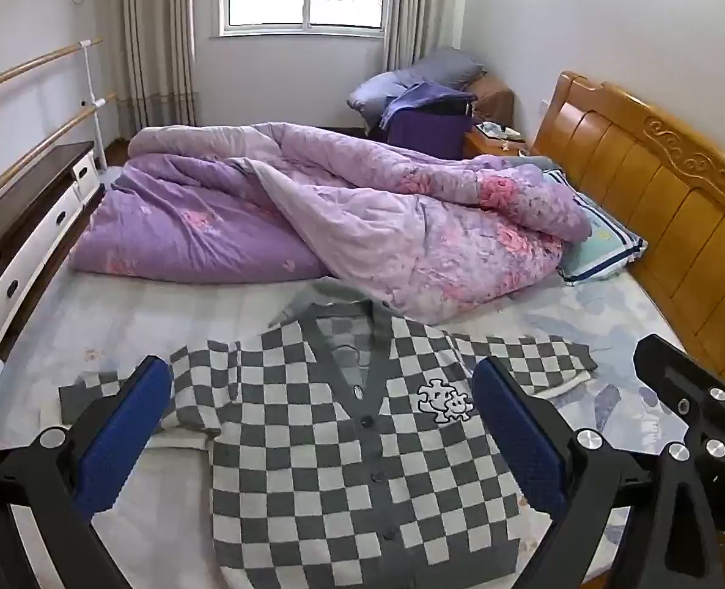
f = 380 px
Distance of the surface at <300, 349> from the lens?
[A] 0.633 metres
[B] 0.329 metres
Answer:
A
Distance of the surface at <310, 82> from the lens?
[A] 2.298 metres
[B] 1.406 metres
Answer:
A
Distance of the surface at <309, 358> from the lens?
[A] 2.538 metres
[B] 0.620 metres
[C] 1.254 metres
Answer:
B
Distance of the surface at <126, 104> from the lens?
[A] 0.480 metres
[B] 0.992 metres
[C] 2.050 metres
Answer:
C
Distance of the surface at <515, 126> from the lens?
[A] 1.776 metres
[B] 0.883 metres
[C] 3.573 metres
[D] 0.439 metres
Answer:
A
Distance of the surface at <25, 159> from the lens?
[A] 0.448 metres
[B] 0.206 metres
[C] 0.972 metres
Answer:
C
